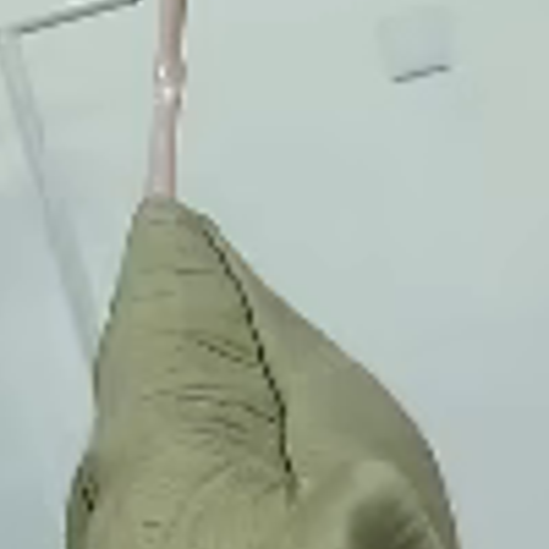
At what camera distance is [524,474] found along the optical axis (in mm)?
1314

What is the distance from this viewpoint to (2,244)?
1153 mm

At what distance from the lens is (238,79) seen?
1.236 meters

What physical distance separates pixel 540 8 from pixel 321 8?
229 mm

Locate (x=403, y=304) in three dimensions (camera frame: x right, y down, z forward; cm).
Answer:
(12.7, 3.1, 127.9)

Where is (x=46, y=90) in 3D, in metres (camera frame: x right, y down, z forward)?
(-0.209, -0.168, 1.169)

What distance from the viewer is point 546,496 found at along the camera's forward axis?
1.322 m

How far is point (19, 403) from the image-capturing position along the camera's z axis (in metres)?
1.153

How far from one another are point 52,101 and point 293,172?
243mm

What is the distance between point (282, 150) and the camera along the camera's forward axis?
1.247 metres

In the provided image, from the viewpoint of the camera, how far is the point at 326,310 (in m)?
1.255

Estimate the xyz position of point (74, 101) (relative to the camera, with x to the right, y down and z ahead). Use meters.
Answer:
(-0.185, -0.159, 1.176)

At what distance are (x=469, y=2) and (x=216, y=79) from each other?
0.268 m

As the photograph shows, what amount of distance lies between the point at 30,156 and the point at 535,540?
64.6 cm

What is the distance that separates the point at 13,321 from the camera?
1154 mm

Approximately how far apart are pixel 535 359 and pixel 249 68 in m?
0.413

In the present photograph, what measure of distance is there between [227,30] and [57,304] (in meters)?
0.307

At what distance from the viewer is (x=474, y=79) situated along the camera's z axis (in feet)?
4.301
